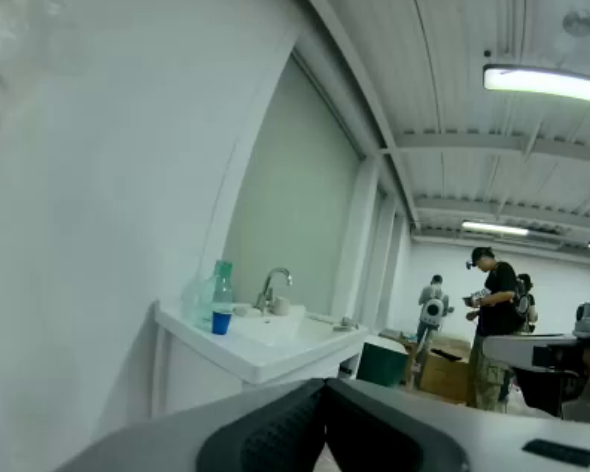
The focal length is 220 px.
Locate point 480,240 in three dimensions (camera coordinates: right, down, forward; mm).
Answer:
(3745, -18, 3696)

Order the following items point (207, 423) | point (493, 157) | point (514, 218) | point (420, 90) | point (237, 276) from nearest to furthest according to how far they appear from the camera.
point (207, 423) < point (237, 276) < point (420, 90) < point (493, 157) < point (514, 218)

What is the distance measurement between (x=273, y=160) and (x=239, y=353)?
1231 mm

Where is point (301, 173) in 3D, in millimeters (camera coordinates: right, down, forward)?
(47, -484, 1728)

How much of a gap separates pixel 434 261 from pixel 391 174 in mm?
2286

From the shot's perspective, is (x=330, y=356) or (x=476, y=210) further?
(x=476, y=210)

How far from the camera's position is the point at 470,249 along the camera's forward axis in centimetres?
381.7

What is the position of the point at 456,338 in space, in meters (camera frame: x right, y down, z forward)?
(2.539, 1.576, 2.756)

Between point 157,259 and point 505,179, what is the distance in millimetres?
4116

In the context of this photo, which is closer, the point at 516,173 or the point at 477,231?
the point at 516,173

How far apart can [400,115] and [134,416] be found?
3219 mm

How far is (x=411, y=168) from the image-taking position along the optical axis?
127.25 inches

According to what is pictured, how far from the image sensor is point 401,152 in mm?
2686

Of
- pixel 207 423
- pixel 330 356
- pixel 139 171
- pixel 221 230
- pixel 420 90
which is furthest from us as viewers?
pixel 420 90

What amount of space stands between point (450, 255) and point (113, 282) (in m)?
5.110

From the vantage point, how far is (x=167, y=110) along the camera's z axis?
0.743 meters

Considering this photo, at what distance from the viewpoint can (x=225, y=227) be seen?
3.260ft

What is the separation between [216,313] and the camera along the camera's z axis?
2.272ft

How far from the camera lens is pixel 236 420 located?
60mm

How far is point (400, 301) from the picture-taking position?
424.6 centimetres

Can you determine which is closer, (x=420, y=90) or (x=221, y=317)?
(x=221, y=317)

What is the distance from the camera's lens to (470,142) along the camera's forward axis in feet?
6.737

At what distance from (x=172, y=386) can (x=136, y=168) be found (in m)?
0.771
